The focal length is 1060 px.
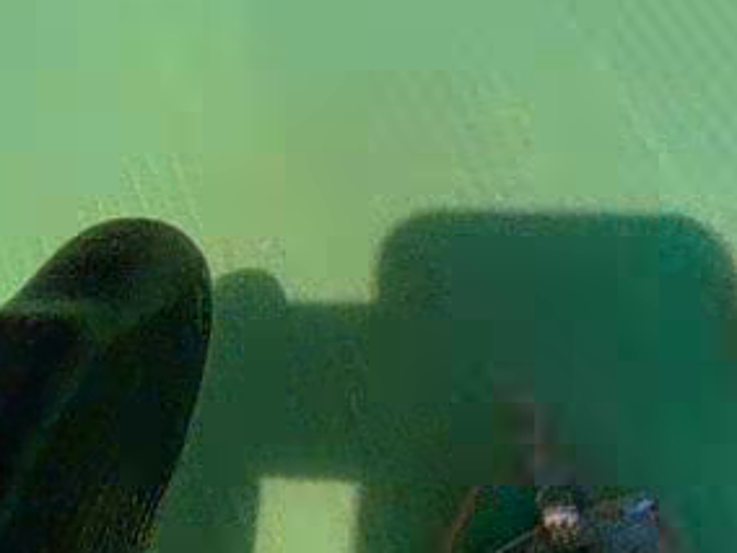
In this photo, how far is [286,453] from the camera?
5.06 inches

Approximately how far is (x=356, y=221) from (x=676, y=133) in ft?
0.145

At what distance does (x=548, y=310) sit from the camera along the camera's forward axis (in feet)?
0.427

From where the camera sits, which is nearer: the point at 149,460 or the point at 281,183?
the point at 149,460

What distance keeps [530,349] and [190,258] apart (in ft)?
0.151

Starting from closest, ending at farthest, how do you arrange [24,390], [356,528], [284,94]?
[24,390]
[356,528]
[284,94]

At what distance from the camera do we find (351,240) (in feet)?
0.458

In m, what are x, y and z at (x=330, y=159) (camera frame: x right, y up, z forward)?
(-0.005, 0.016, 0.145)

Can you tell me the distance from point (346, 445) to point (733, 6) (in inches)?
3.20

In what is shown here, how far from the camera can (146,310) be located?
0.289 feet

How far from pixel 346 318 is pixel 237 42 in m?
0.048

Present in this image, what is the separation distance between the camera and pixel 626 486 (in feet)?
0.388

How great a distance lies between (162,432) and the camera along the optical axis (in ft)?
0.305

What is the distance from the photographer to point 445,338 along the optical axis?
0.430ft

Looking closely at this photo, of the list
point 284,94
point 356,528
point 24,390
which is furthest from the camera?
point 284,94

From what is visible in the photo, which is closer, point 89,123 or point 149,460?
point 149,460

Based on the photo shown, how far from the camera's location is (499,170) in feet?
0.460

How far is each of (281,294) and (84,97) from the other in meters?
0.046

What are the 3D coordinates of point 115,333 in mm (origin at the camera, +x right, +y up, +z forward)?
(-19, -4, 81)

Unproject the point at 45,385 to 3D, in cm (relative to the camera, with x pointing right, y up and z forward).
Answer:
(-2.1, -0.7, 7.3)

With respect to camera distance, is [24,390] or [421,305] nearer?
[24,390]

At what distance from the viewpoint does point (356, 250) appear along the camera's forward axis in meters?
0.139

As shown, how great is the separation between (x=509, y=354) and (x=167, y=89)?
65mm
